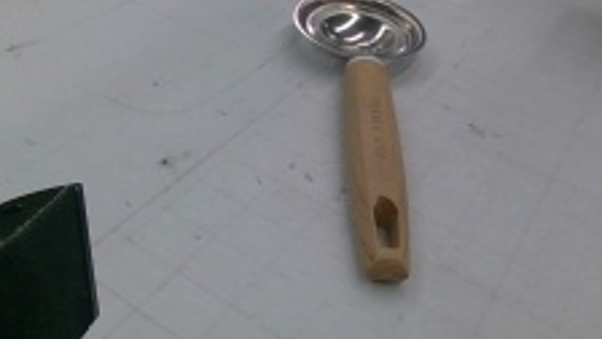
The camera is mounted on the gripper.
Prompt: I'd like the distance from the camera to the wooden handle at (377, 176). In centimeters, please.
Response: approximately 22.6 cm

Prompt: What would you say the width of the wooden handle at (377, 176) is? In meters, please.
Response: approximately 0.020 m

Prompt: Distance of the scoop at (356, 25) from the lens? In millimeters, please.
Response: approximately 333 mm

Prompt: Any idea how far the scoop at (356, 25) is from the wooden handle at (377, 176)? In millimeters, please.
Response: approximately 138 mm

